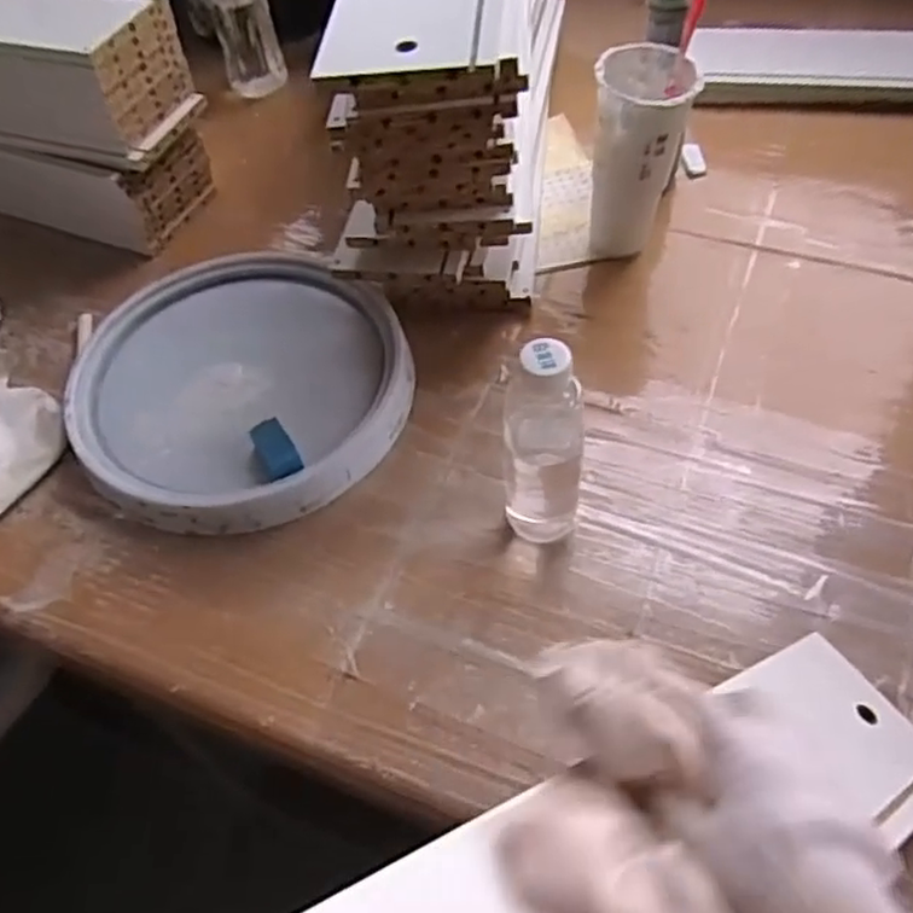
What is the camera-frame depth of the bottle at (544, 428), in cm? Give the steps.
Opposite edges: (541, 338), (546, 543)
True span parallel to the image plane ≈ 14.2 cm
Span in pixels = √((546 − 541)² + (543 − 338)²) = 205 px
Focal length ≈ 820 px
Depth = focal length × true span ÷ span in pixels = 820 × 14.2 ÷ 205 = 56.8 cm
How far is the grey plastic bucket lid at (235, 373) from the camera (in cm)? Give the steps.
Opposite edges: (63, 392), (415, 392)
True span parallel to the image plane ≈ 31.8 cm
Span in pixels = 415 − 63 = 352 px
Depth = focal length × true span ÷ span in pixels = 820 × 31.8 ÷ 352 = 74.1 cm
